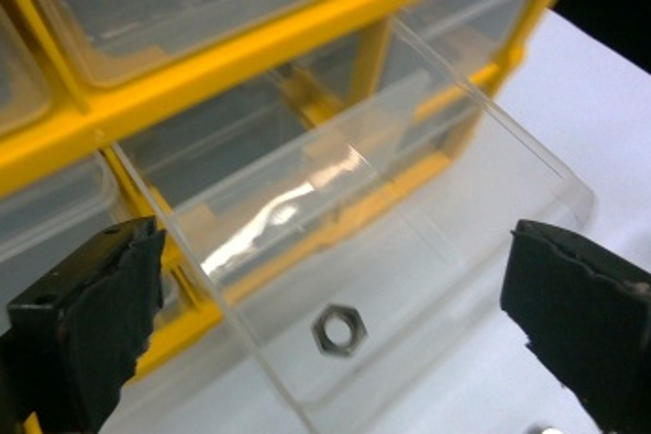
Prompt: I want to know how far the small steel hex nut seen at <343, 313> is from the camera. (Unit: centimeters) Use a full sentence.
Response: Measured from the camera, the small steel hex nut seen at <343, 313> is 18 centimeters away.

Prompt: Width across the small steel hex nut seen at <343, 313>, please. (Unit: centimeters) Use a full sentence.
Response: The estimated width of the small steel hex nut seen at <343, 313> is 2 centimeters.

